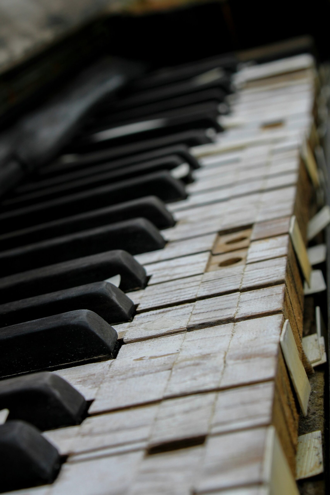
Q: How much distance separates the camera from the black piano key seen at [98, 180]?
A: 0.698 m
B: 0.410 m
A: B
Q: please estimate depth for the point at [264, 272]
A: 0.291 m
B: 0.607 m
A: A
Q: distance from camera to the point at [267, 259]?
A: 0.299 m
B: 0.142 m
A: A
